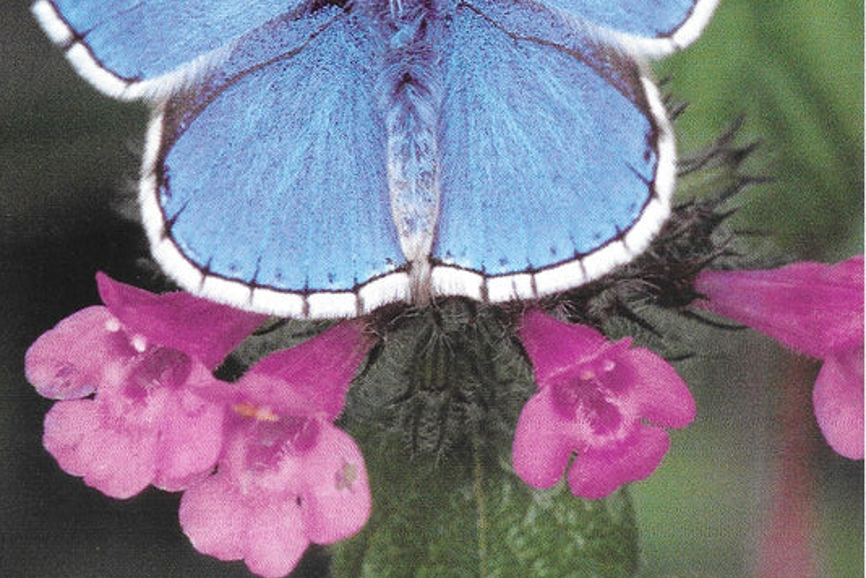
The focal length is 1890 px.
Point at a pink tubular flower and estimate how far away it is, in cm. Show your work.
Location: (284, 460)
Endpoints: (245, 560), (349, 320)
Size in pixels = √((349 − 245)² + (560 − 320)²) = 262 px
True size ≈ 1.0 cm
Distance from the camera = focal length × true size ÷ size in pixels = 1890 × 1.0 ÷ 262 = 7.2 cm
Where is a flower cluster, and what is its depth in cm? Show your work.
Location: (299, 396)
Endpoints: (46, 435), (857, 338)
Size in pixels = √((857 − 46)² + (435 − 338)²) = 817 px
True size ≈ 3.3 cm
Distance from the camera = focal length × true size ÷ size in pixels = 1890 × 3.3 ÷ 817 = 7.6 cm
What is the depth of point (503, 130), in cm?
7.5
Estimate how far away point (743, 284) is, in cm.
8.3
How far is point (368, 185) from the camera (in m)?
0.07
